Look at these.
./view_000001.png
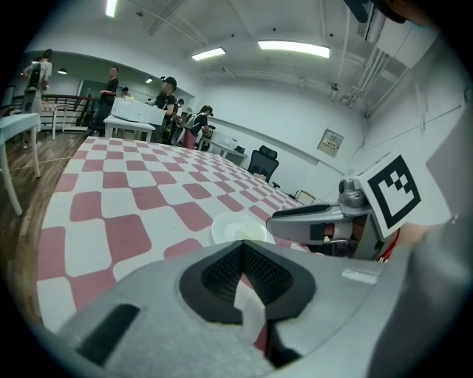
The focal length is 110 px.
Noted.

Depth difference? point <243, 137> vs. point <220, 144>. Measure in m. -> ~0.57 meters.
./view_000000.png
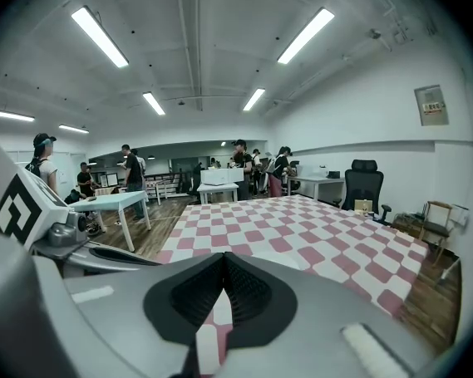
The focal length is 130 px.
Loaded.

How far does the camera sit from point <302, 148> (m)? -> ~3.47 meters.
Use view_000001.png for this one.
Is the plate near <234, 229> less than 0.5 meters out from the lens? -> Yes.
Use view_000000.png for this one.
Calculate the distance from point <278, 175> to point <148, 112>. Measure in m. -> ~4.87 meters.
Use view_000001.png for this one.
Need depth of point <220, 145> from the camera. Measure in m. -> ~2.49 meters.
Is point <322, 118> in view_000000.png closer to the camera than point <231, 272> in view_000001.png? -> No.
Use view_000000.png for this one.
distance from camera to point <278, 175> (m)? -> ~2.74 meters.
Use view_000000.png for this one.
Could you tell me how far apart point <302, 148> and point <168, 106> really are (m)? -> ~4.68 meters.
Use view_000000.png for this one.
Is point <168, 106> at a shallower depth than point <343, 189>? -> No.
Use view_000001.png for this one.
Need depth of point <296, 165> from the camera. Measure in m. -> ~2.51 meters.
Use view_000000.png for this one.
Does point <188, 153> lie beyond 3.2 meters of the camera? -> Yes.
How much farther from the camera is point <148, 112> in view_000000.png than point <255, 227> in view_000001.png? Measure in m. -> 3.28 meters.
